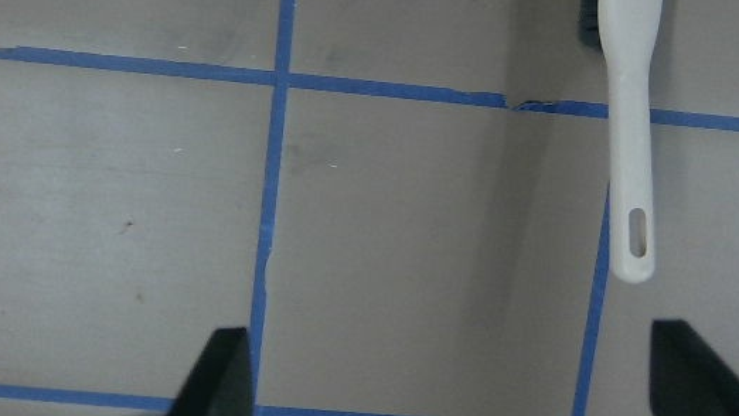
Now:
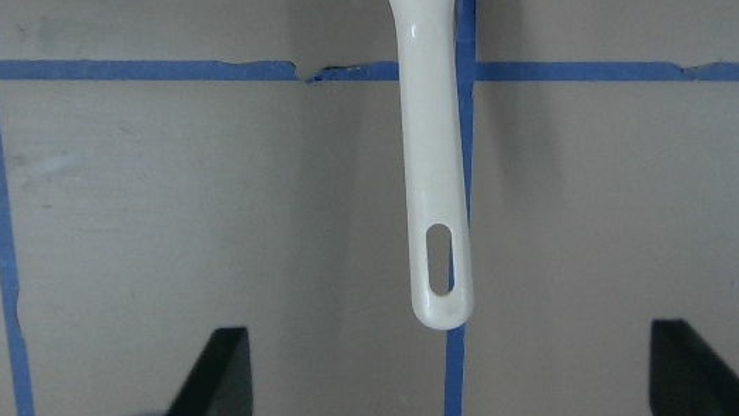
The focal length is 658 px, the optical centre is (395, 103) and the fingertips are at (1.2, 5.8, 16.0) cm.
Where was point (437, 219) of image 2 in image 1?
[637, 205]
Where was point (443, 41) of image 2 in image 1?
[645, 86]
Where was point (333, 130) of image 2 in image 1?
[526, 147]
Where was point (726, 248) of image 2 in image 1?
out of view
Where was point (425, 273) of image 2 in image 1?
[626, 241]
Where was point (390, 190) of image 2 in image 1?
[560, 194]
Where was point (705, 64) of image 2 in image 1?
out of view
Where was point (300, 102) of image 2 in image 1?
[506, 124]
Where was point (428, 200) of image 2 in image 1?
[631, 190]
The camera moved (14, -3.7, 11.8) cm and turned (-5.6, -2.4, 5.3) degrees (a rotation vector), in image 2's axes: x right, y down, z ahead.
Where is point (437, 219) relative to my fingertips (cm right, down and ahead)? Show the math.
Match in image 1: (637, 205)
Lens distortion: small
Corrected for the turn = (637, 205) rotated by (5.6, 2.4, -5.3) degrees = (672, 117)
Shift in x = 672 - 437 = 235 px
Pixels from centre = 672 - 395 = 277 px
Depth = (focal length * move right - pixels from centre * move ahead) / shift = (658 * 14 - 277 * 11.8) / 235 = (9212 - 3268.6) / 235 = 5943.4 / 235 = 25.3 cm
Right of the camera = (x - centre x) * depth / focal length = (437 - 395) * 25.3 / 658 = 1.6 cm
Down from the camera = (y - centre y) * depth / focal length = (219 - 103) * 25.3 / 658 = 4.5 cm
Offset = (right, down, depth) - fingertips = (1.6, 4.5, 25.3) - (1.2, 5.8, 16.0) = (0.4, -1.3, 9.3) cm
Is that point where the fingertips would close? no
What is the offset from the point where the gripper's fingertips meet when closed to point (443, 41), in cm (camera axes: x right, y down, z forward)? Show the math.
Match in image 1: (645, 86)
Lens distortion: small
Corrected for the turn = (645, 86) rotated by (5.6, 2.4, -5.3) degrees = (674, -5)
Shift in x = 674 - 443 = 231 px
Pixels from centre = 674 - 395 = 279 px
Depth = (focal length * move right - pixels from centre * move ahead) / shift = (658 * 14 - 279 * 11.8) / 231 = (9212 - 3292.2) / 231 = 5919.8 / 231 = 25.6 cm
Right of the camera = (x - centre x) * depth / focal length = (443 - 395) * 25.6 / 658 = 1.9 cm
Down from the camera = (y - centre y) * depth / focal length = (41 - 103) * 25.6 / 658 = -2.4 cm
Offset = (right, down, depth) - fingertips = (1.9, -2.4, 25.6) - (1.2, 5.8, 16.0) = (0.7, -8.2, 9.6) cm
Is that point where the fingertips would close? no
